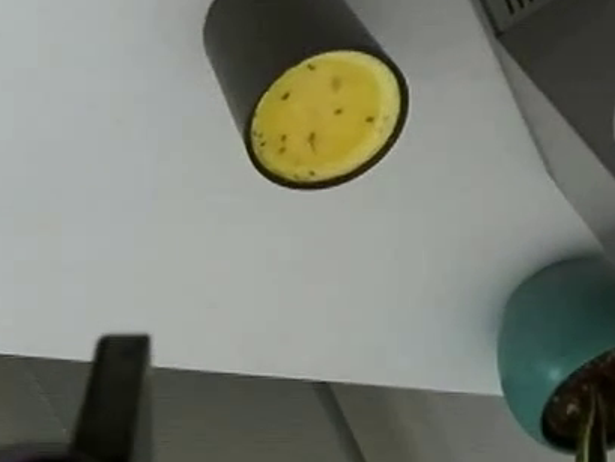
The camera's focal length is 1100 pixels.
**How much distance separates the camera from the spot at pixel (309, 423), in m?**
The spot at pixel (309, 423) sits about 1.468 m away.

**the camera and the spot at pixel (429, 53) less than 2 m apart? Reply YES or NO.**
YES

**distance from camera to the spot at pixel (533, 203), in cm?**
Looks like 82.2 cm.

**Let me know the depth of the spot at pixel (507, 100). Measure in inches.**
The camera is 29.6 in from the spot at pixel (507, 100).

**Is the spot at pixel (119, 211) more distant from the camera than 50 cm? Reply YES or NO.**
YES

